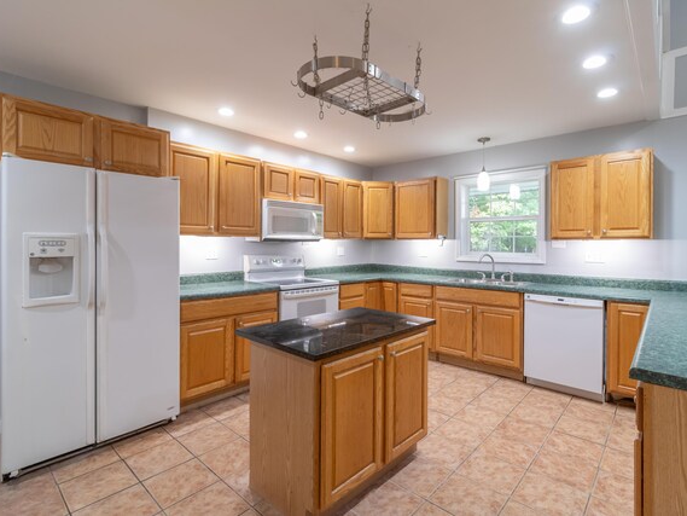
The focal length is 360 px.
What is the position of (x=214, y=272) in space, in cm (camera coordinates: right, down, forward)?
(-132, 15, 369)

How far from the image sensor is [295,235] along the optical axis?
3960 millimetres

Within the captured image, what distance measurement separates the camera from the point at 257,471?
6.18 feet

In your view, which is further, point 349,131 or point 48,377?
point 349,131

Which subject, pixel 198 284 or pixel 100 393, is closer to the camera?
pixel 100 393

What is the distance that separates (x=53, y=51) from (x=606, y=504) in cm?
411

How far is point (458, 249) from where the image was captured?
15.3 feet

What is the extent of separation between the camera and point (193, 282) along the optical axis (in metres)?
3.52

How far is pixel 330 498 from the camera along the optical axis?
1631 millimetres

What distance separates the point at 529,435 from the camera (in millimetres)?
2524

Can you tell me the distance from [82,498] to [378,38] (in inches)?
118

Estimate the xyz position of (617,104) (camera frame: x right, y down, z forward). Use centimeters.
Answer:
(228, -128, 293)

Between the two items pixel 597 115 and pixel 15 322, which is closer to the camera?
pixel 15 322

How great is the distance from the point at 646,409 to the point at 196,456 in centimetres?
238

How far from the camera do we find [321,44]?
214cm

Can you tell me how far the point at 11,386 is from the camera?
2.05 m

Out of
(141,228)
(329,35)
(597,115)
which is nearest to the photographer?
(329,35)

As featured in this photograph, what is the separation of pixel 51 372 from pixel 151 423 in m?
0.76

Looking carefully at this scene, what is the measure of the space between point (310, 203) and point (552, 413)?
10.3 feet

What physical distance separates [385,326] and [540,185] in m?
3.02

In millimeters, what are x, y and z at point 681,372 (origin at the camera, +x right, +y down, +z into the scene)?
(1002, 340, 1040)

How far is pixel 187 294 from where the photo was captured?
290cm

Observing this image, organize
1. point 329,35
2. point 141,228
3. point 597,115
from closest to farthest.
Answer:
point 329,35 < point 141,228 < point 597,115
